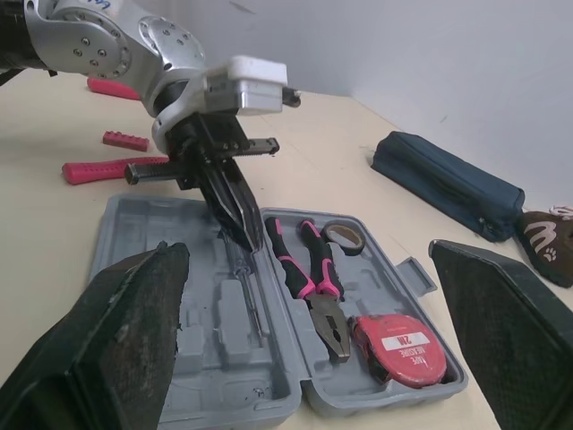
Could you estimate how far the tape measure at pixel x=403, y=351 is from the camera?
From the lens, the tape measure at pixel x=403, y=351 is about 23.3 cm away.
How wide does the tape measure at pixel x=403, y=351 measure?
The tape measure at pixel x=403, y=351 is roughly 5.6 cm across.
